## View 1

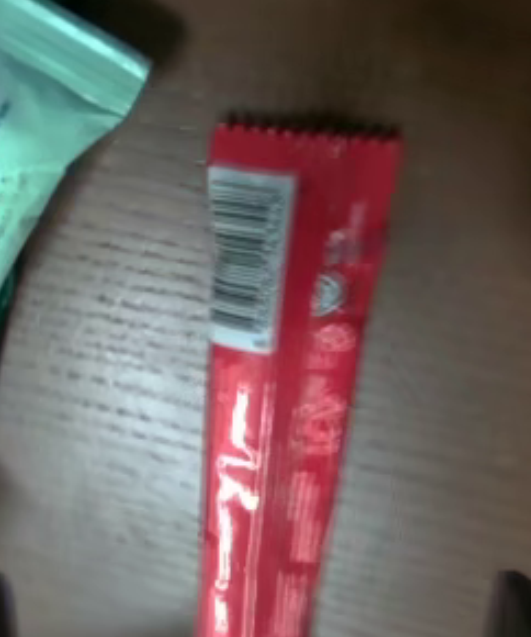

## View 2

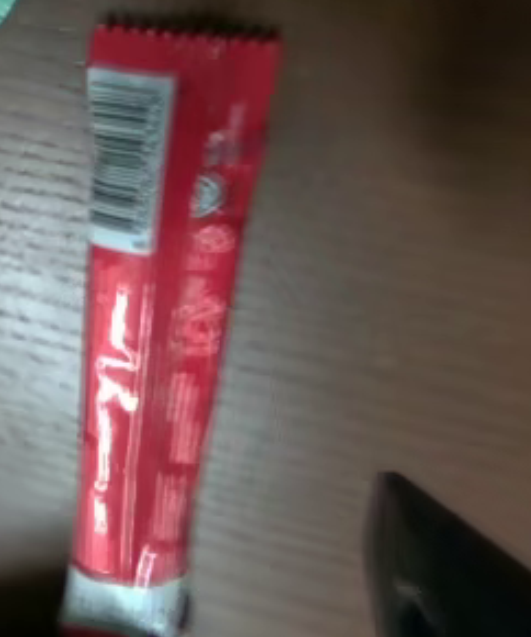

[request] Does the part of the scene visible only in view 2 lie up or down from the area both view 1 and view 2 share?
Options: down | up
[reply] down
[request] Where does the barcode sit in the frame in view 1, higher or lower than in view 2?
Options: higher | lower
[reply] lower
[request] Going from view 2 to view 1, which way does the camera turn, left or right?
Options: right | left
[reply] left
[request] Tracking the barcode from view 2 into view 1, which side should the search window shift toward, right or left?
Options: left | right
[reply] right
